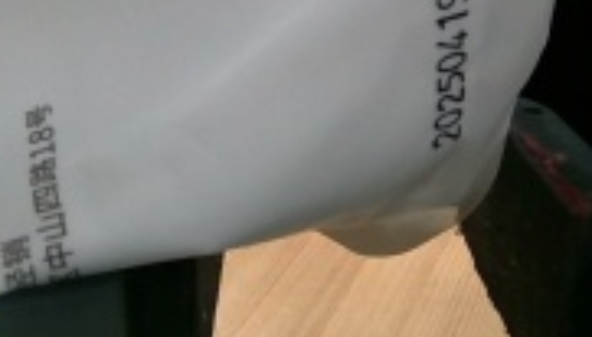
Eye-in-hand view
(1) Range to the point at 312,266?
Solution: About 29.7 cm
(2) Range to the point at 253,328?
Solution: About 26.8 cm
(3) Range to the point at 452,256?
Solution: About 30.6 cm
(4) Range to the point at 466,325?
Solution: About 27.3 cm
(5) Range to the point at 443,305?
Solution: About 28.2 cm
